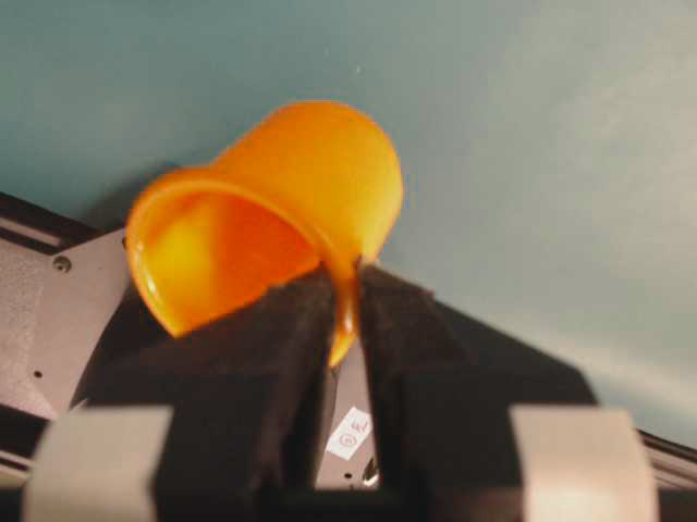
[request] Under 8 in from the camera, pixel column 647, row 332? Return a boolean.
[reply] false
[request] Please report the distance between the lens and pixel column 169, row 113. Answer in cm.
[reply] 33.9
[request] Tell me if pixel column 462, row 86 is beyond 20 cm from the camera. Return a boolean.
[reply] true
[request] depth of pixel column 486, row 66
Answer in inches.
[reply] 12.5
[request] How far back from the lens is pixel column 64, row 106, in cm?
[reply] 34.0
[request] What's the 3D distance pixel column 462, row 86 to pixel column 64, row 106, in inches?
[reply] 7.6
